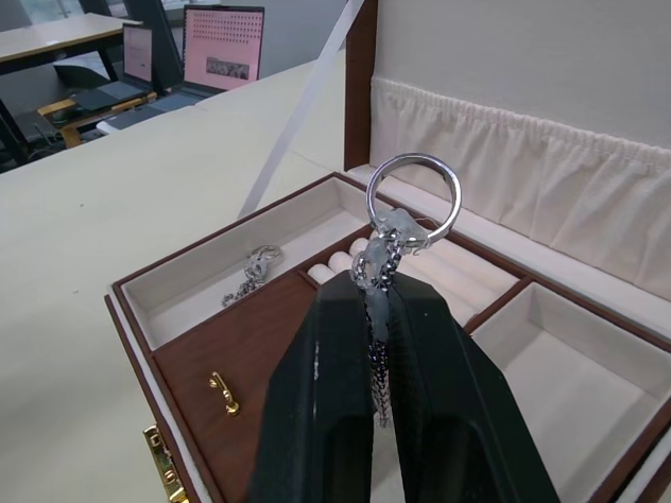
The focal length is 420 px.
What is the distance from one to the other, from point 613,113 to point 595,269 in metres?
0.072

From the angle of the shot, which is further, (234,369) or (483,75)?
(483,75)

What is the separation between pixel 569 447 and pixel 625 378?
0.140 feet

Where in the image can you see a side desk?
(62, 32)

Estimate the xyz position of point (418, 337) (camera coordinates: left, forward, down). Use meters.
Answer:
(-0.014, 0.069, 0.014)

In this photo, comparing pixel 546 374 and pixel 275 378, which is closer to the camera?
pixel 275 378

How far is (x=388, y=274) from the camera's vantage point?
89mm

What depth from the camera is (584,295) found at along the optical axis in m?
0.182

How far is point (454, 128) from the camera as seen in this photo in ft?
0.757

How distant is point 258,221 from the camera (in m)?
0.250

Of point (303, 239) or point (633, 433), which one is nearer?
point (633, 433)

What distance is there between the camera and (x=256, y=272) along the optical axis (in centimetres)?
23.3

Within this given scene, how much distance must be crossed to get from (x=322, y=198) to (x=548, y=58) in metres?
0.148

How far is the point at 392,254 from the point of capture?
0.304ft

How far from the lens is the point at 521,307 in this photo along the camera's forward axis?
0.186m

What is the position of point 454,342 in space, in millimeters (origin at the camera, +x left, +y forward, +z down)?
(-20, 69, 15)

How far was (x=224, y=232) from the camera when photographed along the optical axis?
24.0cm

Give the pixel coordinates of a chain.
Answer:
[377, 262]

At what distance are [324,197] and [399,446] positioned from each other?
8.54 inches
